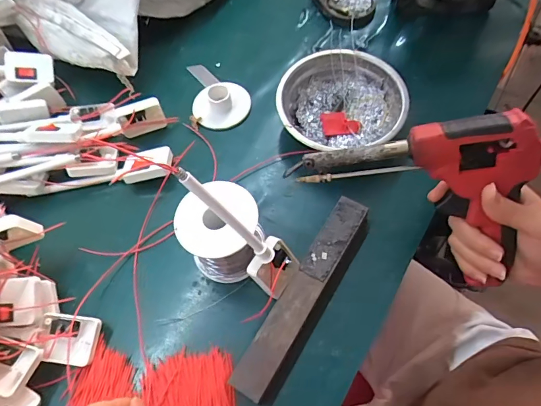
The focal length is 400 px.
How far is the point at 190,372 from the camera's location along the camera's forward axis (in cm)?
31.4

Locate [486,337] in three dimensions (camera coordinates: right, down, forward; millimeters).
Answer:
(259, 162, 476)

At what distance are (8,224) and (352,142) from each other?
0.314 meters

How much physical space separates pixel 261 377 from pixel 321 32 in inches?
15.81

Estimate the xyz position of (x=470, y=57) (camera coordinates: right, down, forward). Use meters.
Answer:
(0.248, -0.180, 0.493)

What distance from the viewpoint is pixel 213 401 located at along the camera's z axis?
0.303 meters

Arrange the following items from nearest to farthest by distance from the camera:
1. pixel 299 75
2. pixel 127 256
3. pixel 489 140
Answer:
1. pixel 489 140
2. pixel 127 256
3. pixel 299 75

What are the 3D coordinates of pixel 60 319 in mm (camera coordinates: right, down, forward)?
(-176, 97, 332)

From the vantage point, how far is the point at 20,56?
0.454 meters

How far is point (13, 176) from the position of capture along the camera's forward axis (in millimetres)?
389

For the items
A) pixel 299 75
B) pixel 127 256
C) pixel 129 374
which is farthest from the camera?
pixel 299 75

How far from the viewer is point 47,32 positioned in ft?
1.529

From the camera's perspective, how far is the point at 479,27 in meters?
0.492

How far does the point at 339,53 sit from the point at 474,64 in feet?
0.628

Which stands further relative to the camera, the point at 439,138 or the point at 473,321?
the point at 473,321

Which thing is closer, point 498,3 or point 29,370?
point 29,370

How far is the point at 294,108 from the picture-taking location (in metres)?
0.425

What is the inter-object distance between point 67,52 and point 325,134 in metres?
0.313

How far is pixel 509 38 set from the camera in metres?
0.480

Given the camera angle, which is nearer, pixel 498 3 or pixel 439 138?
pixel 439 138

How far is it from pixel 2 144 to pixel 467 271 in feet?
1.510

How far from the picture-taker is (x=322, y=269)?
33.4 cm

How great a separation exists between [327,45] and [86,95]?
0.316 meters
